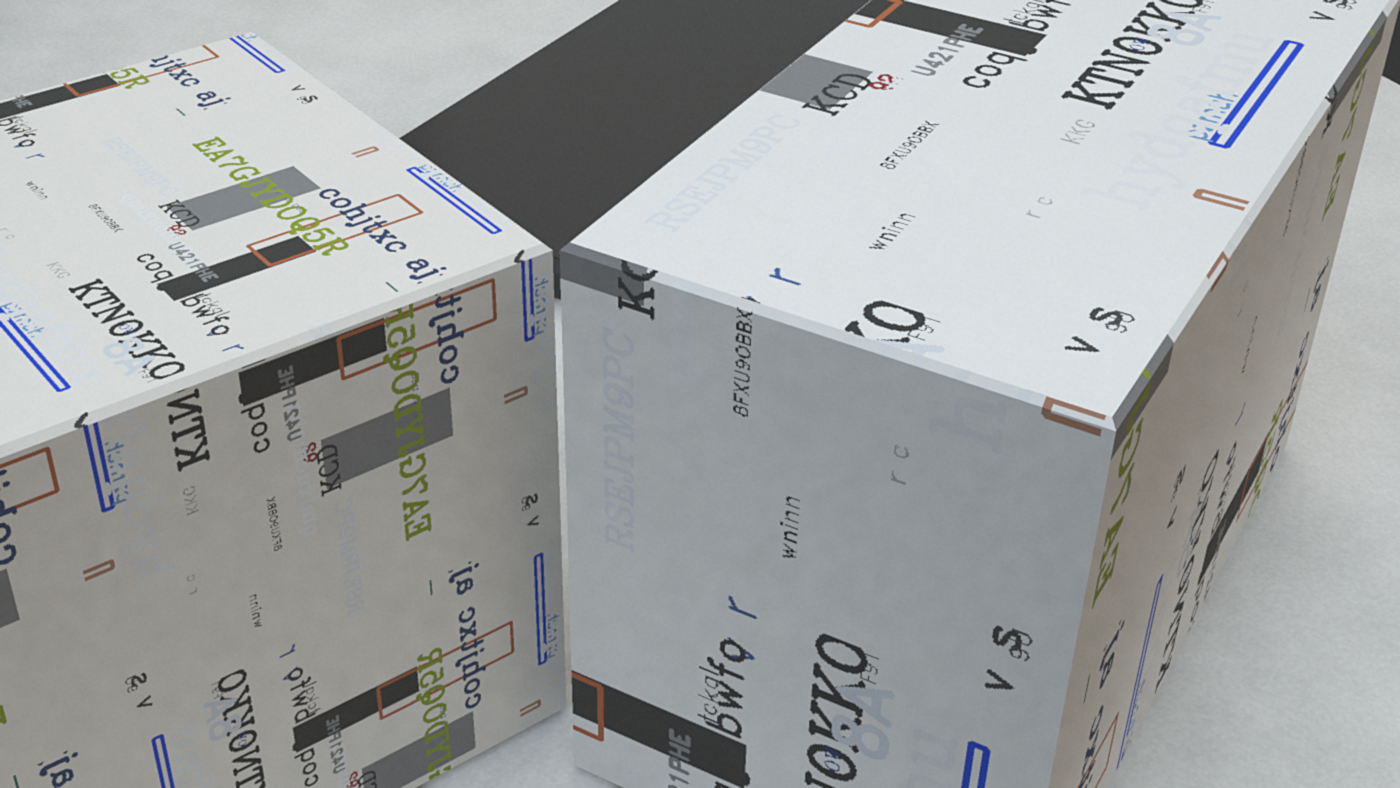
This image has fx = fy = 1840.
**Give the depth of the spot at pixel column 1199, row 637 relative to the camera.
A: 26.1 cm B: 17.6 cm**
A: 26.1 cm

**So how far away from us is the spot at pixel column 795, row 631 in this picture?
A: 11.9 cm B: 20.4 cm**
B: 20.4 cm

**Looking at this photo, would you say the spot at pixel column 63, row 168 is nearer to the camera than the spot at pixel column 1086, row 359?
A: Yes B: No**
B: No

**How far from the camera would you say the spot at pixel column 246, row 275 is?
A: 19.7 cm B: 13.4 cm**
A: 19.7 cm

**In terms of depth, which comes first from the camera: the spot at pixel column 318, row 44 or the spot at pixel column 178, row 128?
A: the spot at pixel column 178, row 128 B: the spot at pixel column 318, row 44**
A: the spot at pixel column 178, row 128

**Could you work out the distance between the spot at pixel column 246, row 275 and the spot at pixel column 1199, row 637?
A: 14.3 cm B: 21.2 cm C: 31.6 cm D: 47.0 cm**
A: 14.3 cm

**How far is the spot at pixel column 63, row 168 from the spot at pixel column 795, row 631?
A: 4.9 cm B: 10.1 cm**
B: 10.1 cm

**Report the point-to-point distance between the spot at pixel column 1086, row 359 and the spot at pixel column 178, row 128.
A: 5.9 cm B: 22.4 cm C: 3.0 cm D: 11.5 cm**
D: 11.5 cm

